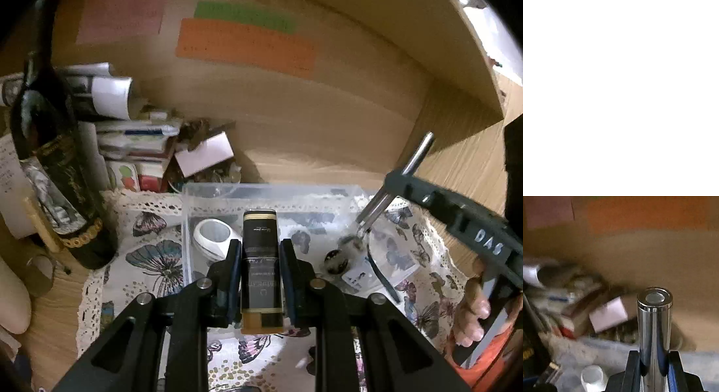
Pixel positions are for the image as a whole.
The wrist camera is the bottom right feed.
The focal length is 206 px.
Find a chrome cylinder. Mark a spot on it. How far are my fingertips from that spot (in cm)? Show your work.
Where the fingertips would meet: at (653, 365), depth ~ 12.9 cm
Chrome cylinder: at (654, 340), depth ~ 10.0 cm
Forward = object depth - fingertip depth = 10.0 - 12.9 = -2.9 cm
Right of the fingertips ~ 0.0 cm
Down from the fingertips ~ -2.1 cm
Total distance = sqrt(forward**2 + right**2 + down**2) = sqrt((-2.9)**2 + 0.0**2 + (-2.1)**2) = 3.6 cm
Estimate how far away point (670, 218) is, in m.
0.279
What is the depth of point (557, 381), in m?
0.304
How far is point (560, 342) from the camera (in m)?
0.338
